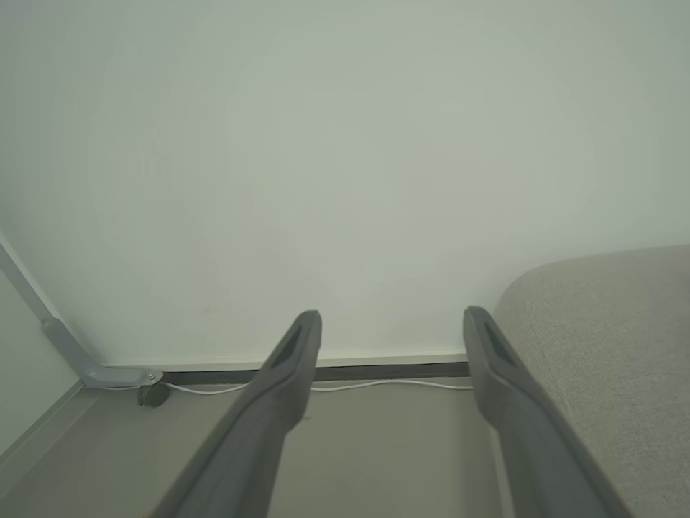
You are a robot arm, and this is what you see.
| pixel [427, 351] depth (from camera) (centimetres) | 73 |
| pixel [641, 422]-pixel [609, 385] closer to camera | pixel [641, 422] |
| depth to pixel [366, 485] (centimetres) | 57 |
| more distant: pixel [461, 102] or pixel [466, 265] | pixel [466, 265] |
